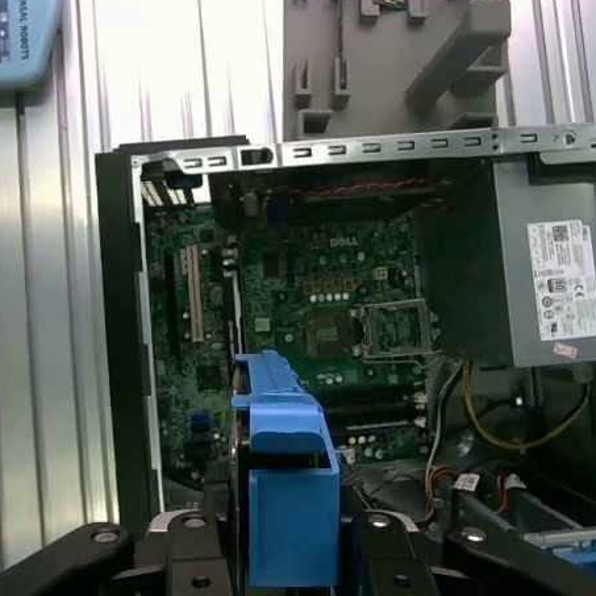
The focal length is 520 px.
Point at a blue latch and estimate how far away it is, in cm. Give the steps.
Position in the image: (294, 497)
Edge pixels: (249, 473), (337, 465)
Apparent span = sqrt((337 - 249)**2 + (473 - 465)**2) = 88 px
Physical span ~ 2.1 cm
Distance = focal length * physical span / apparent span = 520 * 2.1 / 88 = 12.4 cm
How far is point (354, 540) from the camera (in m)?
0.113
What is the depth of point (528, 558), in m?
0.100
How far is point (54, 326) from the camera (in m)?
0.487
